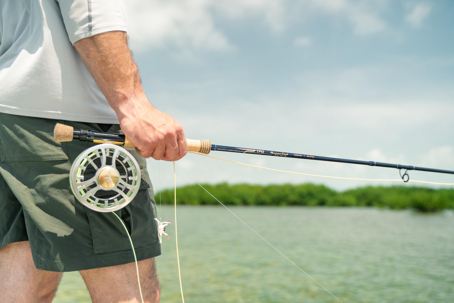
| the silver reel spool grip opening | 101mm |
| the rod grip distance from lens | 713mm |
